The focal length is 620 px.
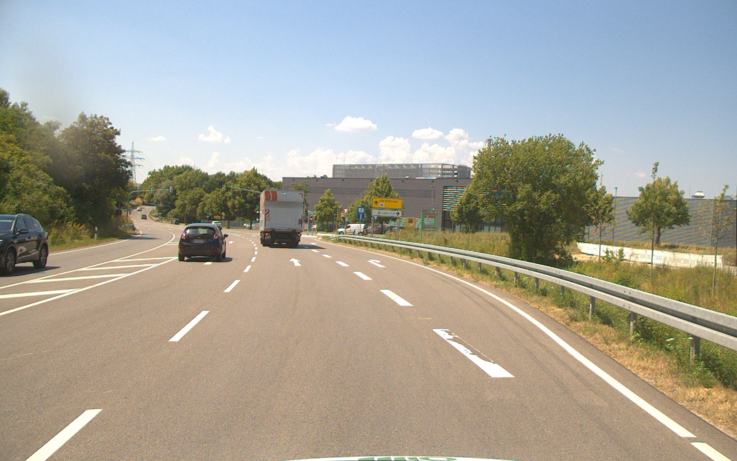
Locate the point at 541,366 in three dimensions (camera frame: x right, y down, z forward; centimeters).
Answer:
(192, 152, 711)

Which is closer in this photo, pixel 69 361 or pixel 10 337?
pixel 69 361

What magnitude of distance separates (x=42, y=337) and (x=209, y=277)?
9438mm

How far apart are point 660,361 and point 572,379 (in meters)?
1.67

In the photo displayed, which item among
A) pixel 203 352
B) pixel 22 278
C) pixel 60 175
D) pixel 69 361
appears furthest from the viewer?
pixel 60 175

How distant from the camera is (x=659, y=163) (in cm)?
2654

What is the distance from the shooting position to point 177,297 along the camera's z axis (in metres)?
12.9

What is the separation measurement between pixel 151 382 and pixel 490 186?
34.6 metres

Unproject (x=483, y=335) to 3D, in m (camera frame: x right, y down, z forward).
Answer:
(1.59, 1.51, 8.99)

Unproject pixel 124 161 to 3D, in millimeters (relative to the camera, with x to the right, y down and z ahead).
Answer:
(-23038, -5740, 57148)

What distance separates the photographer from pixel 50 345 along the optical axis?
762cm

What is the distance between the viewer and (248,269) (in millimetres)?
21255

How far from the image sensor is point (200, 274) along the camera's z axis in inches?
735

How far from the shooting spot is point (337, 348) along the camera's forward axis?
25.8 feet

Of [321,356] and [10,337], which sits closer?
[321,356]

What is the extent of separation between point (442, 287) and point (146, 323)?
8.65 m

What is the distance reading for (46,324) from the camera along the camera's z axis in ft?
30.1

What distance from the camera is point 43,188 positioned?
40509 mm

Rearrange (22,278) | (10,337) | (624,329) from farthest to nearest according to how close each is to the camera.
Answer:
1. (22,278)
2. (624,329)
3. (10,337)

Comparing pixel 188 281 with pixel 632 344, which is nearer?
pixel 632 344

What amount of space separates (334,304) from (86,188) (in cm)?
4779

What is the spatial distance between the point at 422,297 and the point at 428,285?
3.12m

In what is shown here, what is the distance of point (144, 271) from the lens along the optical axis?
19.7 meters
